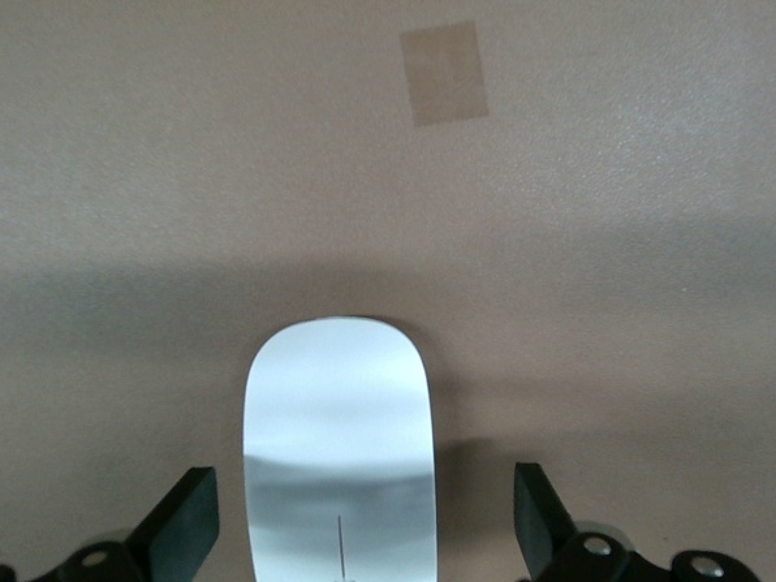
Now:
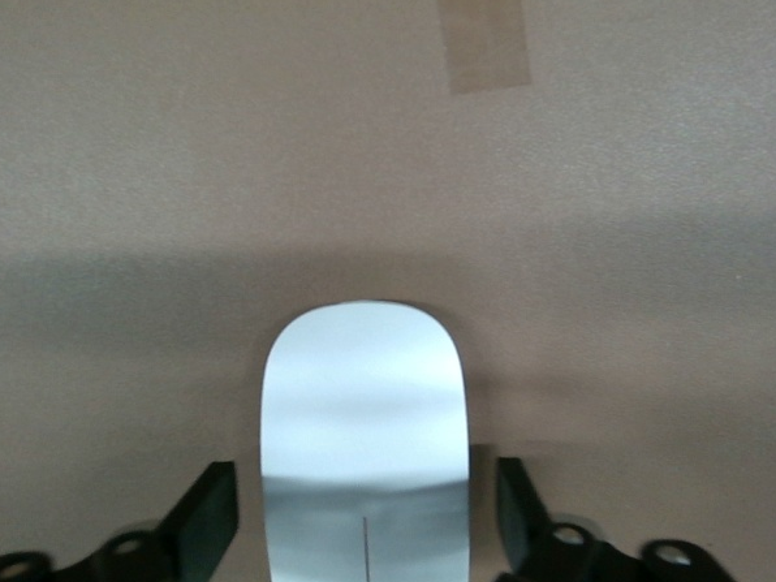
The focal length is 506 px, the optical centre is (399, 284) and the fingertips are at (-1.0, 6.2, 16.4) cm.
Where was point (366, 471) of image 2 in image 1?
[342, 468]
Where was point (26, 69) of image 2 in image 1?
[26, 108]
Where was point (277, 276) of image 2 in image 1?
[259, 295]
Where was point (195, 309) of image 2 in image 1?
[184, 326]
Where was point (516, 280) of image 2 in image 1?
[478, 295]
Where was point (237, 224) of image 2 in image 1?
[221, 248]
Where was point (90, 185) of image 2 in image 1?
[86, 213]
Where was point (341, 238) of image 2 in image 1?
[317, 259]
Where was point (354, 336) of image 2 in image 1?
[329, 349]
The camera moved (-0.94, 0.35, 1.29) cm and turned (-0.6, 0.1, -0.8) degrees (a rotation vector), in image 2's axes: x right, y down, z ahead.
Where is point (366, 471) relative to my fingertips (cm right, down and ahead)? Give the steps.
In image 1: (342, 468)
Lens distortion: small
Corrected for the turn = (342, 468) rotated by (0.6, -0.1, 0.8) degrees = (339, 461)
Shift in x = 339 - 366 = -27 px
Pixels from centre = 339 - 399 = -60 px
Depth = (focal length * move right - pixels from centre * move ahead) / shift = (506 * (-0.94) - (-60) * 1.29) / (-27) = (-475.64 - (-77.4)) / (-27) = -398.24 / (-27) = 14.7 cm
Right of the camera = (x - centre x) * depth / focal length = (366 - 399) * 14.7 / 506 = -1.0 cm
Down from the camera = (y - centre y) * depth / focal length = (471 - 284) * 14.7 / 506 = 5.4 cm
Offset = (right, down, depth) - fingertips = (-1.0, 5.4, 14.7) - (-1.0, 6.2, 16.4) = (0.0, -0.8, -1.7) cm
Between the fingers? yes
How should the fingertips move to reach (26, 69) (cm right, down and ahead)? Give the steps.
In image 1: (26, 108)
Lens distortion: small
Corrected for the turn = (26, 108) rotated by (0.6, -0.1, 0.8) degrees = (26, 97)
Shift in y = 97 - 69 = 28 px
Pixels from centre = 97 - 284 = -187 px
Depth = (focal length * move down - pixels from centre * move ahead) / shift = (506 * 0.35 - (-187) * 1.29) / 28 = (177.1 - (-241.23)) / 28 = 418.33 / 28 = 14.9 cm
Right of the camera = (x - centre x) * depth / focal length = (26 - 399) * 14.9 / 506 = -11.0 cm
Down from the camera = (y - centre y) * depth / focal length = (69 - 284) * 14.9 / 506 = -6.3 cm
Offset = (right, down, depth) - fingertips = (-11.0, -6.3, 14.9) - (-1.0, 6.2, 16.4) = (-10.0, -12.5, -1.5) cm
Between the fingers? no
